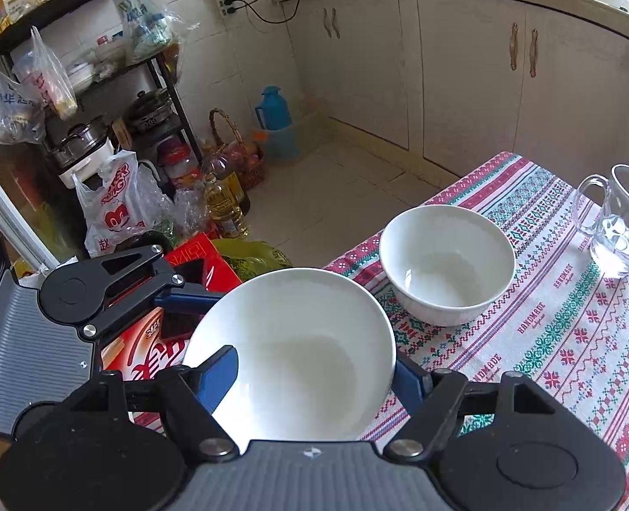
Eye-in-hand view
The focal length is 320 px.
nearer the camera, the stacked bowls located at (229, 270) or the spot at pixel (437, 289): not visible
white bowl in view: yes
nearer item, the red box vs the spot at pixel (456, 397): the spot at pixel (456, 397)
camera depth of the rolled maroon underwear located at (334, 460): rolled maroon underwear not found
the patterned tablecloth located at (561, 329) depth estimate: 21 cm
